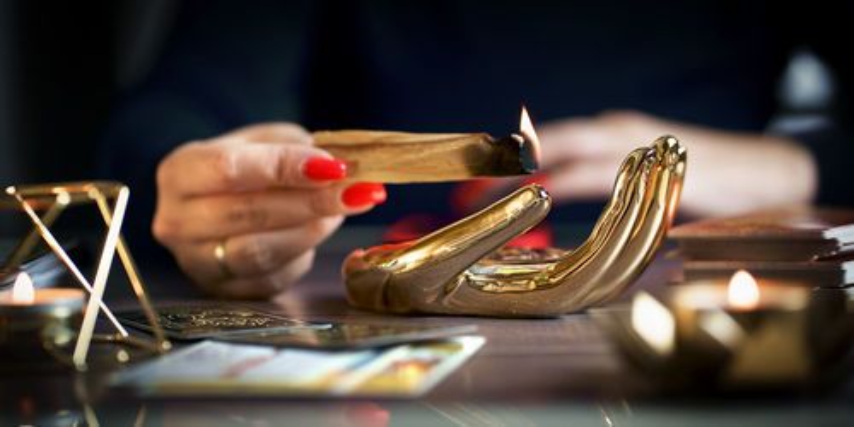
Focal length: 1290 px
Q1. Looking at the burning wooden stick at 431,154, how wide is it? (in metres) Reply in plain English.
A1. It's about 0.019 m across.

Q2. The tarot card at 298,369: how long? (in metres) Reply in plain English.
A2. 0.114 m end to end.

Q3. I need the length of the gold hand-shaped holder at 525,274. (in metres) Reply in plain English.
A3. Maybe 0.127 m.

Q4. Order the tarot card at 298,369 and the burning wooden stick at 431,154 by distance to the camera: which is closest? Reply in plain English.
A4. The tarot card is closer.

